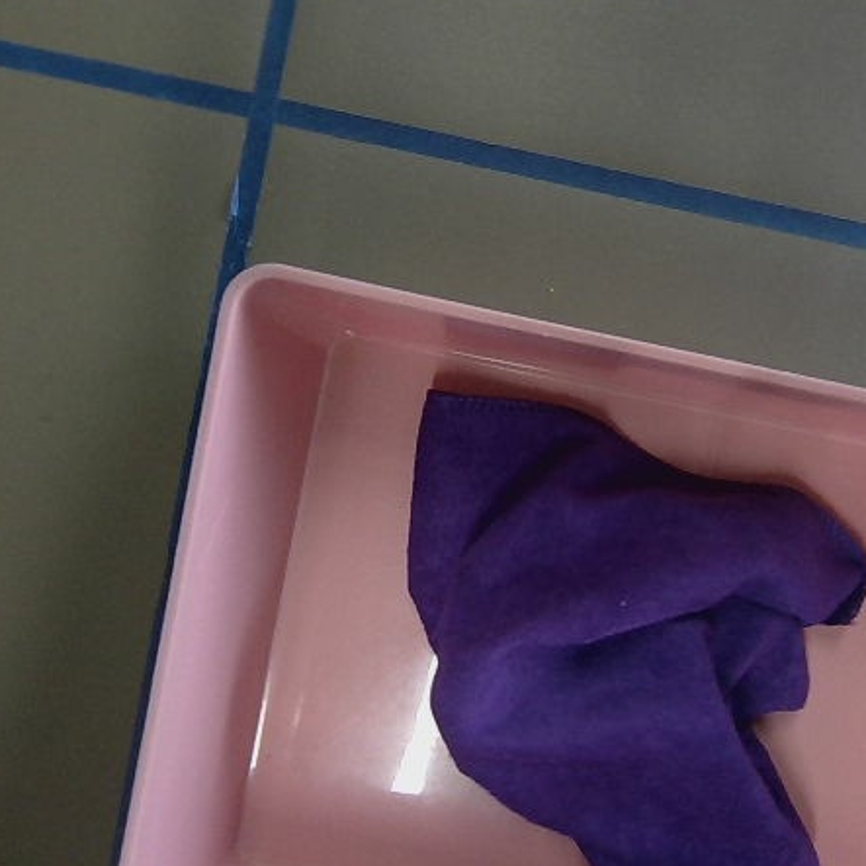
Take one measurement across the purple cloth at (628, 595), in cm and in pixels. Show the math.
True span ≈ 15.9 cm
Edge pixels: (584, 854), (653, 455)
Apparent span = √((653 − 584)² + (854 − 455)²) = 405 px
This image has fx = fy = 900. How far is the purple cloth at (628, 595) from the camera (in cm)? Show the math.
Depth = focal length × true span / apparent span = 900 × 15.9 / 405 = 35.3 cm
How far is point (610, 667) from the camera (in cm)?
33.6
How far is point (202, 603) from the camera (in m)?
0.286
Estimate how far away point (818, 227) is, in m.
0.371
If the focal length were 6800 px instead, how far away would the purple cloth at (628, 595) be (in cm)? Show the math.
Depth = focal length × true span / apparent span = 6800 × 15.9 / 405 = 267.0 cm
